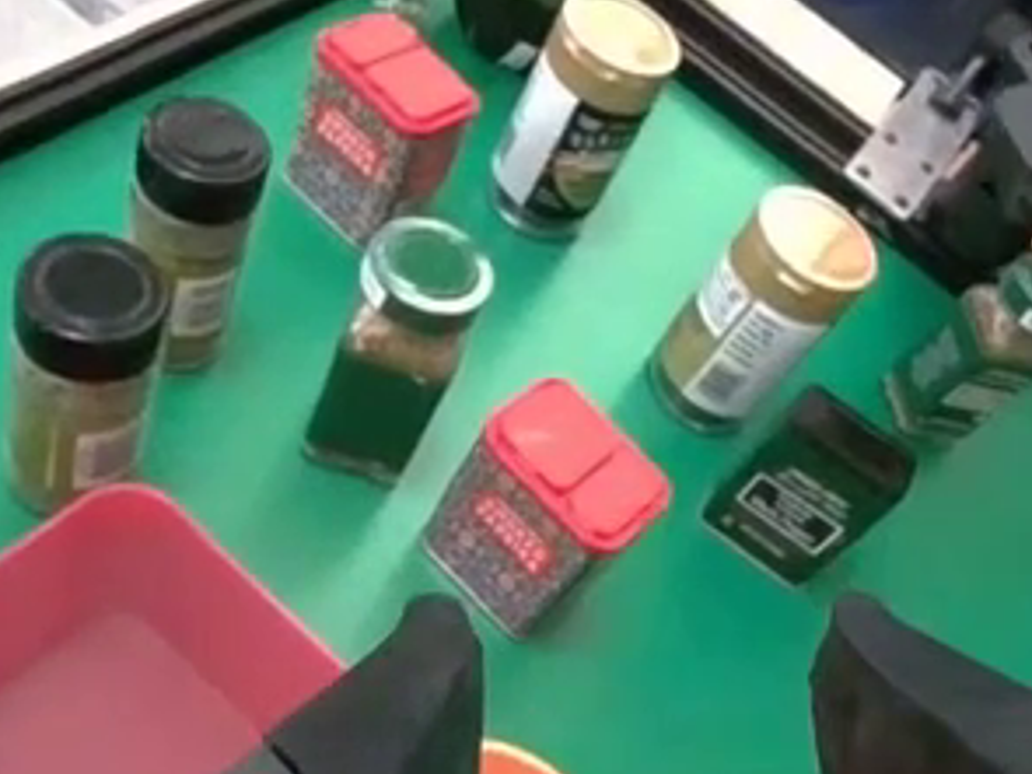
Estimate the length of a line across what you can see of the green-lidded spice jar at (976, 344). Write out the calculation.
Actual span: about 5.2 cm
Edge pixels: (948, 318), (1022, 387)
Span in the image = sqrt((1022 - 948)^2 + (387 - 318)^2) = 101 px
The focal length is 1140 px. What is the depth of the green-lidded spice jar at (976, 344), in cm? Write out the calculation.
Depth = focal length * actual span / span in the image = 1140 * 5.2 / 101 = 58.7 cm
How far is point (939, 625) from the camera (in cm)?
54.7
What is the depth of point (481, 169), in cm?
60.1
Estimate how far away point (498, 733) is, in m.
0.428
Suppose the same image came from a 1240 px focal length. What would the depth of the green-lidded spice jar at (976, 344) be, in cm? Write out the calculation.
Depth = focal length * actual span / span in the image = 1240 * 5.2 / 101 = 63.8 cm
